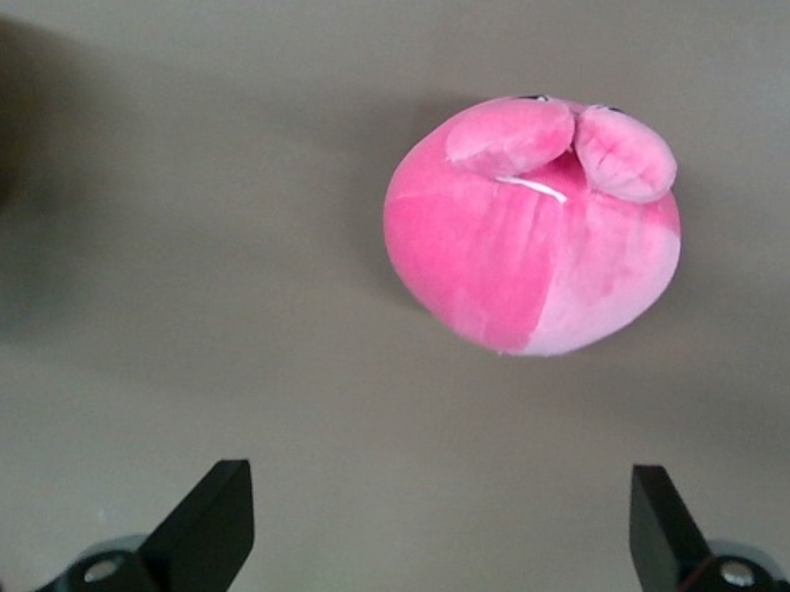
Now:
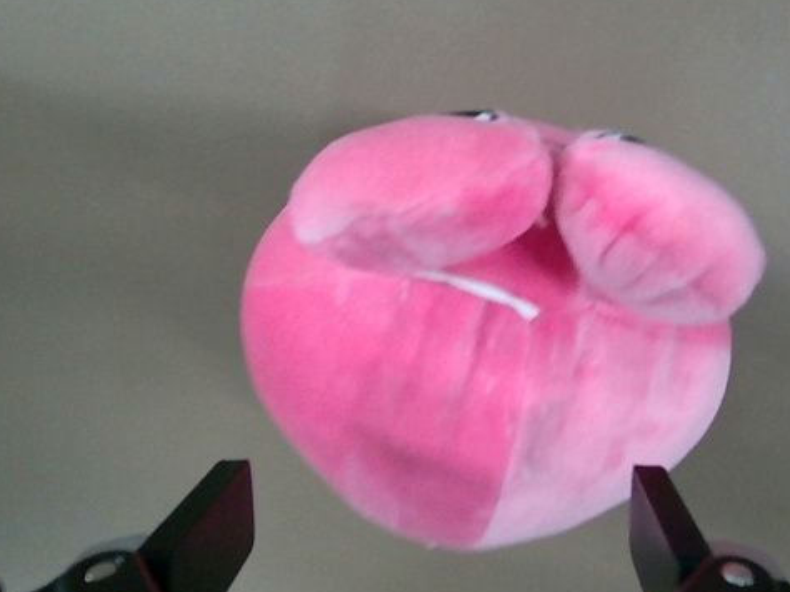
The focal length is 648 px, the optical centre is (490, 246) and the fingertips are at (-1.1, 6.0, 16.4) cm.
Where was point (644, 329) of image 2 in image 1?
[622, 210]
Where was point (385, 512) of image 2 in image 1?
[479, 322]
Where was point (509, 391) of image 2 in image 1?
[551, 242]
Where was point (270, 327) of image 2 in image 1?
[410, 219]
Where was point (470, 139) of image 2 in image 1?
[538, 109]
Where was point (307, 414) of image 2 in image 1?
[436, 265]
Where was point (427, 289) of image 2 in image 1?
[508, 188]
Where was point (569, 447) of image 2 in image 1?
[582, 276]
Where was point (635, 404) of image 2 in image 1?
[619, 255]
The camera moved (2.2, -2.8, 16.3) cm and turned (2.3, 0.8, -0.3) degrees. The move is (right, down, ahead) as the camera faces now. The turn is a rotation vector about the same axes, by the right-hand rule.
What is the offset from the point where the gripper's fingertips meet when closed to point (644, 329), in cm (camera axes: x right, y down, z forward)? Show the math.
In image 1: (622, 210)
Lens distortion: small
Without the rotation = (622, 210) rotated by (-2.3, -0.8, 0.3) degrees = (613, 237)
Shift in y = 237 - 329 = -92 px
Pixels from centre = 237 - 246 = -9 px
Depth = (focal length * move down - pixels from centre * move ahead) / shift = (648 * (-2.8) - (-9) * 16.3) / (-92) = (-1814.4 - (-146.7)) / (-92) = -1667.7 / (-92) = 18.1 cm
Right of the camera = (x - centre x) * depth / focal length = (644 - 490) * 18.1 / 648 = 4.3 cm
Down from the camera = (y - centre y) * depth / focal length = (329 - 246) * 18.1 / 648 = 2.3 cm
From the fingertips = (right, down, depth) - fingertips = (4.3, 2.3, 18.1) - (-1.1, 6.0, 16.4) = (5.4, -3.7, 1.7) cm
Between the fingers? no
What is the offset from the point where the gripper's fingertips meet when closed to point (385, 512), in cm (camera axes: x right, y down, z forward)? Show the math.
In image 1: (479, 322)
Lens distortion: small
Without the rotation = (479, 322) rotated by (-2.3, -0.8, 0.3) degrees = (469, 348)
Shift in y = 348 - 512 = -164 px
Pixels from centre = 348 - 246 = 102 px
Depth = (focal length * move down - pixels from centre * move ahead) / shift = (648 * (-2.8) - 102 * 16.3) / (-164) = (-1814.4 - 1662.6) / (-164) = -3477 / (-164) = 21.2 cm
Right of the camera = (x - centre x) * depth / focal length = (385 - 490) * 21.2 / 648 = -3.4 cm
Down from the camera = (y - centre y) * depth / focal length = (512 - 246) * 21.2 / 648 = 8.7 cm
From the fingertips = (right, down, depth) - fingertips = (-3.4, 8.7, 21.2) - (-1.1, 6.0, 16.4) = (-2.3, 2.7, 4.8) cm
Between the fingers? no
